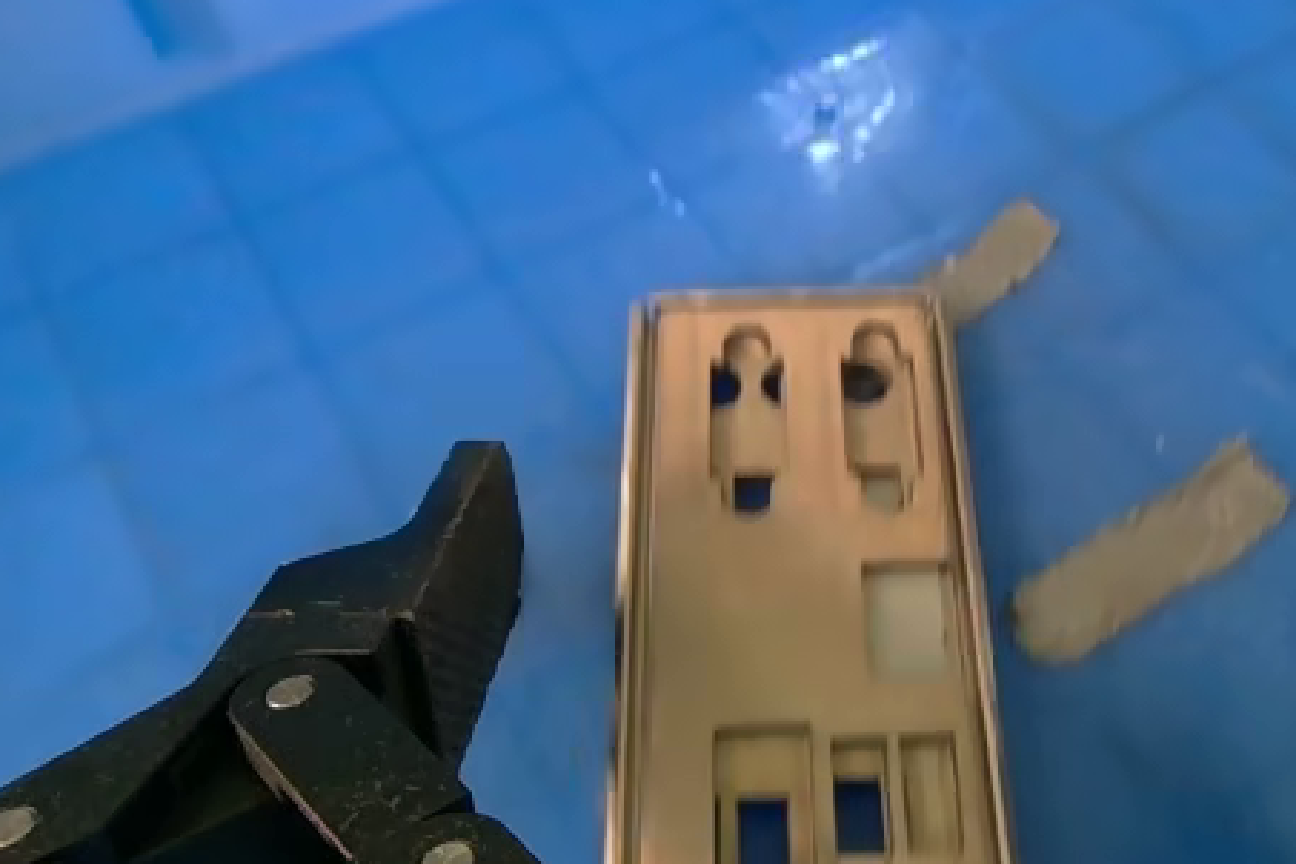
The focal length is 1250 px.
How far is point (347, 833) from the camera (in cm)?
8.7
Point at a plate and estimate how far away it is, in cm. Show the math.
Pixel: (811, 639)
Endpoints: (619, 650), (988, 631)
Span in pixels = √((988 - 619)² + (650 - 631)²) = 369 px
Real span ≈ 4.5 cm
Depth = focal length · real span / span in pixels = 1250 · 4.5 / 369 = 15.2 cm
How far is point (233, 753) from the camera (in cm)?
10.4
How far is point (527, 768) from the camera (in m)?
0.150
